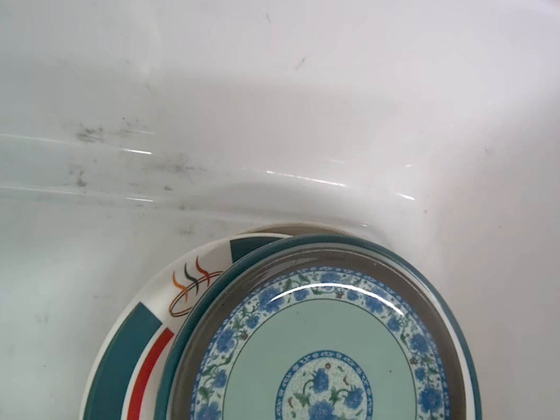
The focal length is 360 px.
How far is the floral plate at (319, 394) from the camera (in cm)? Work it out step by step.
Actual size ≈ 17.8 cm
Edges: (156, 412), (478, 406)
Size in the image = √((478 - 156)² + (412 - 406)²) = 322 px
Depth = focal length · actual size / size in the image = 360 · 17.8 / 322 = 19.9 cm
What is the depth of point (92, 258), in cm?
20.0
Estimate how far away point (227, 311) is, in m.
0.181
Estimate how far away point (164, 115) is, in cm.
19.1
